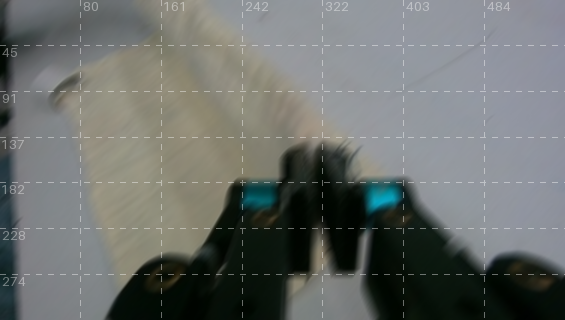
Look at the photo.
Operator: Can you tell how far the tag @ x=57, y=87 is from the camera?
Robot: 26.3 centimeters
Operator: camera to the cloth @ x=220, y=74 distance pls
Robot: 18.4 centimeters
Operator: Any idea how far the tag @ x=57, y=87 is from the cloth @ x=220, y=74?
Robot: 18.4 centimeters
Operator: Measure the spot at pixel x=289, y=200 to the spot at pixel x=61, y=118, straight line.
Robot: 27.4 centimeters
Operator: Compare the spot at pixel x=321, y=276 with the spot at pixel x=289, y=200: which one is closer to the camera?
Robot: the spot at pixel x=289, y=200
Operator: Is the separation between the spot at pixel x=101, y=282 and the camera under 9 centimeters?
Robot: no
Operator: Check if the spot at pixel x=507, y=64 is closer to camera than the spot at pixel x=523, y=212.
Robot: no
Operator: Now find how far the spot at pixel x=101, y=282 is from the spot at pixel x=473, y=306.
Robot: 19.2 centimeters
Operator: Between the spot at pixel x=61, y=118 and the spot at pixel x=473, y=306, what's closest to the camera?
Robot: the spot at pixel x=473, y=306
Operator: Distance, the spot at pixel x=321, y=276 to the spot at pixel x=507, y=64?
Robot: 21.3 centimeters
